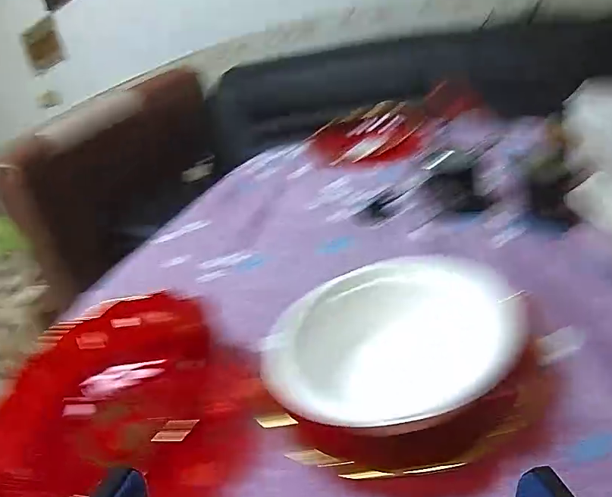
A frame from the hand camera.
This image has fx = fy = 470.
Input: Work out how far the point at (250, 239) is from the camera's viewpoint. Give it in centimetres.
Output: Roughly 50.2 centimetres.
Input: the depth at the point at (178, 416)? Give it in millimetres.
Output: Roughly 293 millimetres.
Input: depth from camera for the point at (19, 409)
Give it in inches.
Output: Roughly 11.8 inches.
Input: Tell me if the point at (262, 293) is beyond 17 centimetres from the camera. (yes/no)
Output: Yes.
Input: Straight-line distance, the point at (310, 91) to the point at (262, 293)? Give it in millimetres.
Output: Roughly 1294 millimetres.
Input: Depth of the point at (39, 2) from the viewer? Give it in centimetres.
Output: Roughly 195.2 centimetres.
